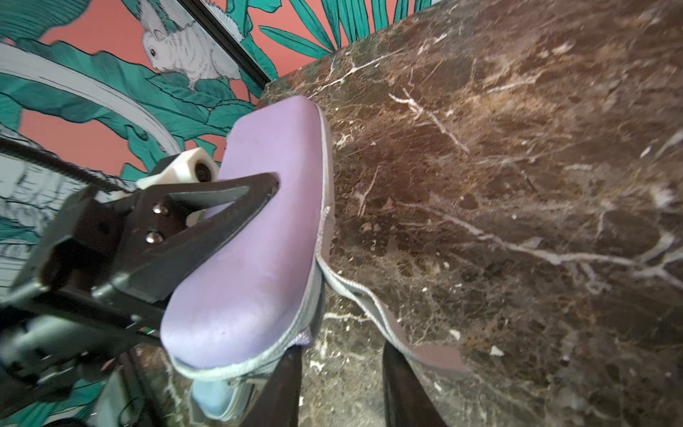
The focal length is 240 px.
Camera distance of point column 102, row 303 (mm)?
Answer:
around 104 mm
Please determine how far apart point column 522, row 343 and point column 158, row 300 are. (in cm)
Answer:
around 22.9 cm
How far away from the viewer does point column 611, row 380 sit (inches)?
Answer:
around 5.6 in
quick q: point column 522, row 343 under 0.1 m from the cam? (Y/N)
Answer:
N
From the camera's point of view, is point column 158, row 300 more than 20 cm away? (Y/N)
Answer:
N
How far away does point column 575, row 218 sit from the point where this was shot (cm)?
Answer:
around 18.2 cm
